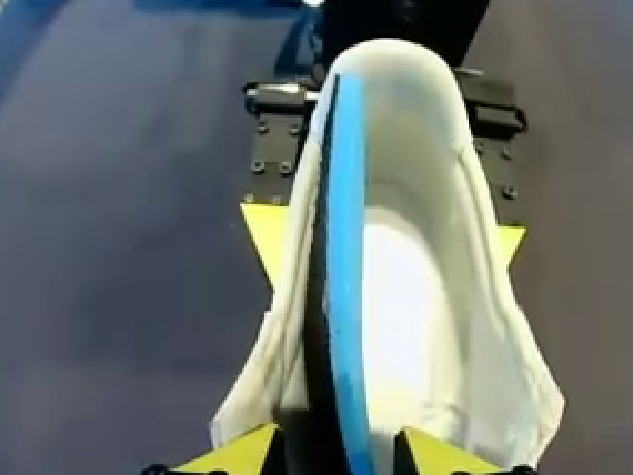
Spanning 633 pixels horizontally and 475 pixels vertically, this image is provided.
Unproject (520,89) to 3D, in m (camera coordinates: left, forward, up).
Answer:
(-0.132, 0.275, 0.098)

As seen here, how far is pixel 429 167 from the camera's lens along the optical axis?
14.3cm

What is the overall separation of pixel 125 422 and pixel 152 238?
0.324ft

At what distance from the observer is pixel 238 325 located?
0.221 metres

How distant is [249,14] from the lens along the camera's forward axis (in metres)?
0.319

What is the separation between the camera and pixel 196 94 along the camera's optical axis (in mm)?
286

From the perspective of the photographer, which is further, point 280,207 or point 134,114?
point 134,114

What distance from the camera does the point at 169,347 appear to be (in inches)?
8.60

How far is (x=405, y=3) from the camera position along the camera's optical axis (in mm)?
167

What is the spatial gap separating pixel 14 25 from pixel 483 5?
1.396ft

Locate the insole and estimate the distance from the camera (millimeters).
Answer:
(345, 269), 111 millimeters

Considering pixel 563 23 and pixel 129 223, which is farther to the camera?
pixel 563 23

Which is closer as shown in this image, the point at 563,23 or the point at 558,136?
the point at 558,136

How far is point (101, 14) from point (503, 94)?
331mm

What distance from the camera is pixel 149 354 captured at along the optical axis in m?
0.218

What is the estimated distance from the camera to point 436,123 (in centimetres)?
13.9

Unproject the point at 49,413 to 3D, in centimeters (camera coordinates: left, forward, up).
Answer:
(14.3, 20.6, -9.1)

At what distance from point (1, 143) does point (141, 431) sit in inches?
9.42
